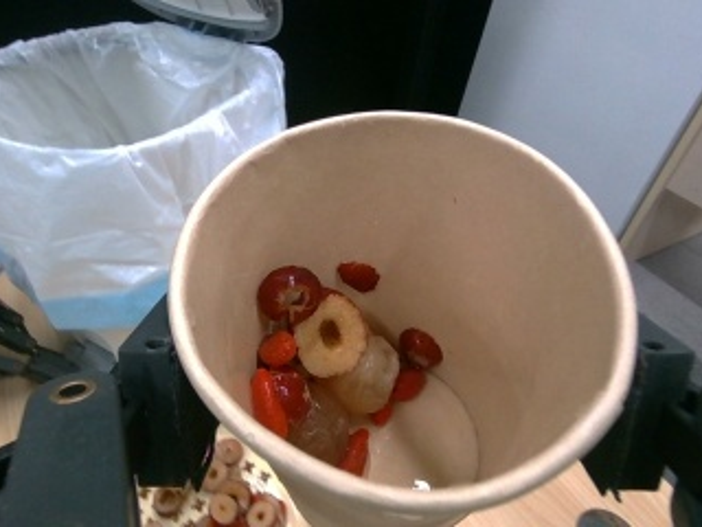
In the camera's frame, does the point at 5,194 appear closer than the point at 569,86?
Yes

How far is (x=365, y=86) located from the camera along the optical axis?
5.520 feet

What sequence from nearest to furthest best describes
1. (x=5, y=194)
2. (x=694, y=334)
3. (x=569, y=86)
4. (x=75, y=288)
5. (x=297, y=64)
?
(x=5, y=194)
(x=75, y=288)
(x=694, y=334)
(x=569, y=86)
(x=297, y=64)

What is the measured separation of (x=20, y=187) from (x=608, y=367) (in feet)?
0.959

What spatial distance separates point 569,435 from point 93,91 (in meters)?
0.455

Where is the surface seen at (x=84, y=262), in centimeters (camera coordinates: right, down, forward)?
(-15.8, -0.1, 27.7)

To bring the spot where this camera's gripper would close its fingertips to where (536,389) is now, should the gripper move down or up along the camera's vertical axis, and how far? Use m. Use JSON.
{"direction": "down", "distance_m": 0.018}

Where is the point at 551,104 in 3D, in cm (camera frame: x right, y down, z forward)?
(63.7, -50.6, 152.9)

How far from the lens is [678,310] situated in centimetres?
143.1

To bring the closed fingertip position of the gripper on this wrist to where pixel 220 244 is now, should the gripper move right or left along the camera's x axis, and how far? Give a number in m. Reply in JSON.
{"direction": "left", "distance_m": 0.030}

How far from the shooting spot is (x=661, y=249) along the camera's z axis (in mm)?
1644

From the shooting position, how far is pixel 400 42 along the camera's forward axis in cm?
155.4

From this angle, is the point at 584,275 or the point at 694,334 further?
the point at 694,334

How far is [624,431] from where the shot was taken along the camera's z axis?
75 millimetres

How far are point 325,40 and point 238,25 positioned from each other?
129.2cm

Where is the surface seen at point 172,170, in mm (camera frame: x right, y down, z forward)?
(-107, -56, 281)

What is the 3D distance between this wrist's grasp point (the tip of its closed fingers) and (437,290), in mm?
28

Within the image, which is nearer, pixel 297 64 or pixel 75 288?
pixel 75 288

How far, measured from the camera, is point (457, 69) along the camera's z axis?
1483mm

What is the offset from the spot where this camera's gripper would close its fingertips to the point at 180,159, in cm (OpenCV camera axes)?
(-10.7, -6.9, 16.9)

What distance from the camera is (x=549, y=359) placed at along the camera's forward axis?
3.54 inches

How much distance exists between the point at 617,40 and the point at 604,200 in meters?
0.452

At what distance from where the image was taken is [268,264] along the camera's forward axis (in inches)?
4.41

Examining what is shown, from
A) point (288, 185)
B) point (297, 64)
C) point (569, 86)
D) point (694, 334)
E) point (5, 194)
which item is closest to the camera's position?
point (288, 185)

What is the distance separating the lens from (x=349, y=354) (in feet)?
0.360

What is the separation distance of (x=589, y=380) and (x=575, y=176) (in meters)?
1.641

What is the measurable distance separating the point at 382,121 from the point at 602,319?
0.177 feet
